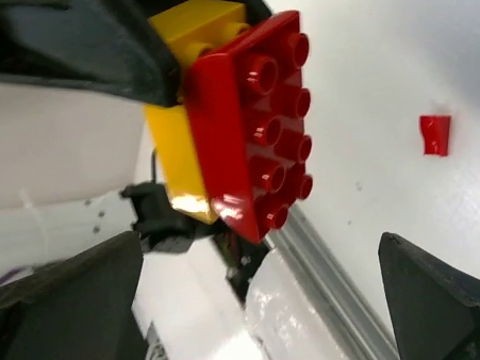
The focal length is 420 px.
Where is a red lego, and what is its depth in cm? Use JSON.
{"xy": [248, 102], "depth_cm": 10.2}
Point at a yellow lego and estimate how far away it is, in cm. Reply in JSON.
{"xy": [200, 25], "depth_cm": 10.8}
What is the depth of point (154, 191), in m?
0.505
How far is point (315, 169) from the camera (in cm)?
44.8
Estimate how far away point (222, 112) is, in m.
0.102
